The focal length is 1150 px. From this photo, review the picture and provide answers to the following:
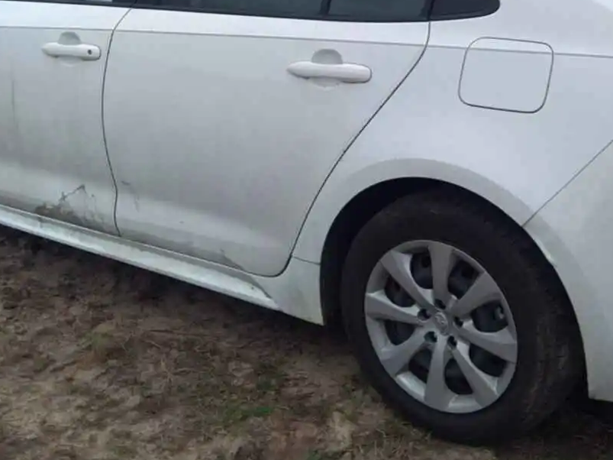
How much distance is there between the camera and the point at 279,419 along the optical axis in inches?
130

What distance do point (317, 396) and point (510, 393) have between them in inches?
26.9

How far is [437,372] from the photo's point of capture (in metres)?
3.07

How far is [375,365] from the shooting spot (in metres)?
3.23

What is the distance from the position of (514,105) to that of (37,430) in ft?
5.18

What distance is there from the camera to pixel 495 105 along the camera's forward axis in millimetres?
2807

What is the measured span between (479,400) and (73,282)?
1.74 m

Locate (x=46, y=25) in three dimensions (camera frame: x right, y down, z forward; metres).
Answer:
(-0.85, -0.67, 3.76)

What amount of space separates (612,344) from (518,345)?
0.77 feet

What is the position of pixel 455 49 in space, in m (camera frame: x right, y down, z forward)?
(0.38, -0.46, 2.88)

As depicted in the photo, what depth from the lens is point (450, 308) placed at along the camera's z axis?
2.99m

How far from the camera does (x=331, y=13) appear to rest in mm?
3160

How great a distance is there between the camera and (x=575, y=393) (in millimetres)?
3337

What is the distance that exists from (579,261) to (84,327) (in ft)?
5.87

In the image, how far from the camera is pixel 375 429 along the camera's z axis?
3237 millimetres

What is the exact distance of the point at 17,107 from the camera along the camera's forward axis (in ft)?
12.8

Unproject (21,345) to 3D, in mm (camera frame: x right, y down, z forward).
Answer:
(-894, 356, 3735)
